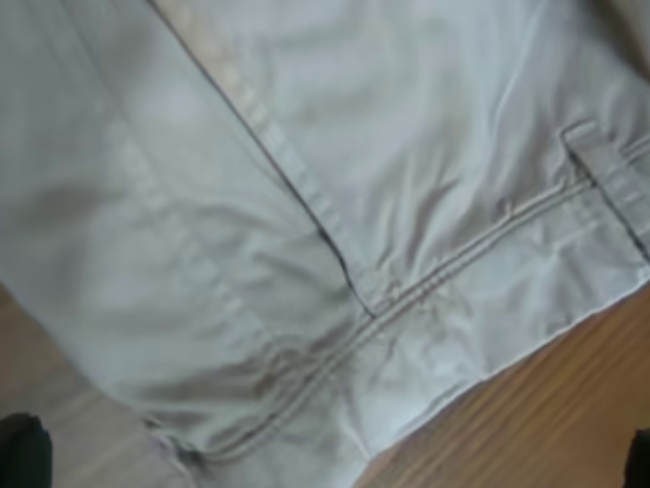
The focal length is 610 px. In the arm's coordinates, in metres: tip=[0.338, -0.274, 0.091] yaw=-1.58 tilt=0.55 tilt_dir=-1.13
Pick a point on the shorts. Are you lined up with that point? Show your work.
Shorts: pixel (358, 218)
Where the gripper would land: (177, 281)
Gap right in the picture ≈ 0.061 m
Gap up in the picture ≈ 0.015 m
Picture right, in the arm's axes = (cos(yaw), sin(yaw)) = (cos(-1.58), sin(-1.58)) = (-0.009, -1.000)
Picture up, in the arm's axes = (-sin(yaw), cos(yaw)) = (1.000, -0.009)
Move = gap right · picture right + gap up · picture up = 0.061 · (-0.009, -1.000) + 0.015 · (1.000, -0.009) = (0.014, -0.061) m
Goal = tip + move = (0.338, -0.274) + (0.014, -0.061) = (0.352, -0.335) m
Length of the move = √(0.014² + (-0.061)²) = 0.063 m
Lined up (within 0.02 m)? 0.063 ≥ 0.02, so no
